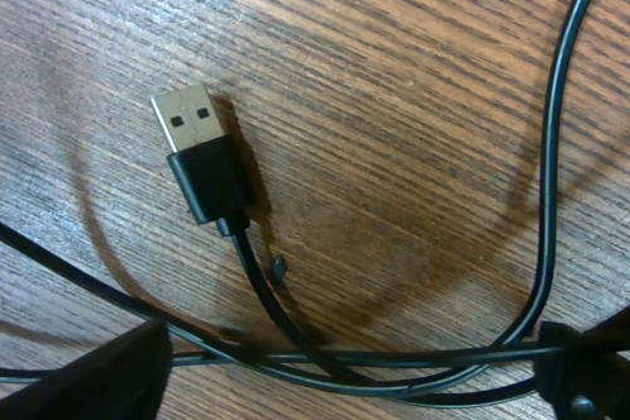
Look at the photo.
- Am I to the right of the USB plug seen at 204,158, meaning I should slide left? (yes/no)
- yes
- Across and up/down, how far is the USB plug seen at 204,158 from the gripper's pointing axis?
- 3.4 cm left and 4.0 cm up
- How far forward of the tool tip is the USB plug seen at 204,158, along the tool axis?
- around 1.4 cm
